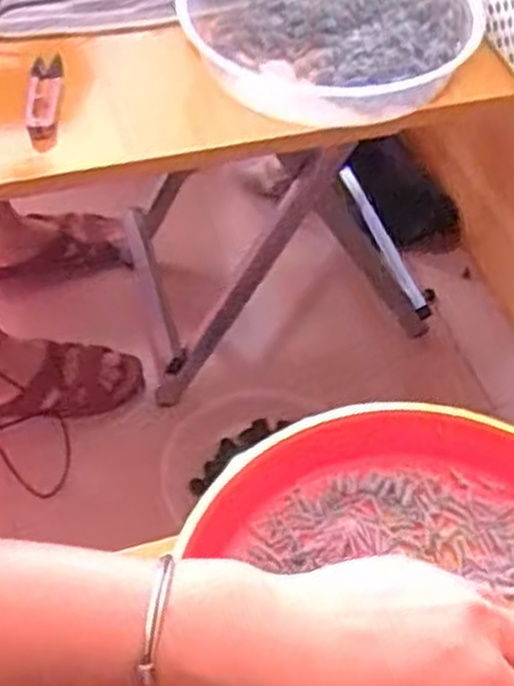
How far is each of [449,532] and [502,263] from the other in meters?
0.920

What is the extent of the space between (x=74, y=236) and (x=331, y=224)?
1.278 ft

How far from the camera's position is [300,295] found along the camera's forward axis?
4.639 ft

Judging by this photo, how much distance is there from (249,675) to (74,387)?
855 millimetres

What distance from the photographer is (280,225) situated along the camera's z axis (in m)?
0.959

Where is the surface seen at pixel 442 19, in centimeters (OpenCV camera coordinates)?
(16.3, -27.9, 76.7)

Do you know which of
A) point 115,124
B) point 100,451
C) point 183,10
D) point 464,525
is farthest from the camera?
point 100,451

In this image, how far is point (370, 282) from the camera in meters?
1.369

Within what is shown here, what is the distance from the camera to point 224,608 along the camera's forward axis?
292mm

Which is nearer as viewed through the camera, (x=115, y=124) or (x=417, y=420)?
(x=417, y=420)

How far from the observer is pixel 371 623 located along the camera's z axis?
0.971 feet

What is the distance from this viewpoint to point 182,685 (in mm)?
290

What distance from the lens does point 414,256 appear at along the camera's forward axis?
1.372 metres

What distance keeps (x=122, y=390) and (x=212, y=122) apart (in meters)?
0.386

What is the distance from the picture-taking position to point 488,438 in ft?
1.446

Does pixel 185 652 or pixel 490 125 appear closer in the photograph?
pixel 185 652

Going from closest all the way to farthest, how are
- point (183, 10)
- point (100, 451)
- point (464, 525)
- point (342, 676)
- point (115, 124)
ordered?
point (342, 676) < point (464, 525) < point (183, 10) < point (115, 124) < point (100, 451)

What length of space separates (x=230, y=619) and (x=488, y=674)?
9.2cm

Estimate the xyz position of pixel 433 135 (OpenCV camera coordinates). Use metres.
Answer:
(0.262, -0.303, 1.289)

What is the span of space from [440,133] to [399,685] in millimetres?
1085

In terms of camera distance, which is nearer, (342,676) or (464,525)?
(342,676)

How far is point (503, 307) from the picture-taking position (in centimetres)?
128.4

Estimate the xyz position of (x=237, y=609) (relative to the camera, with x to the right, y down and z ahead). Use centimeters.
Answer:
(-0.7, 9.1, 29.1)
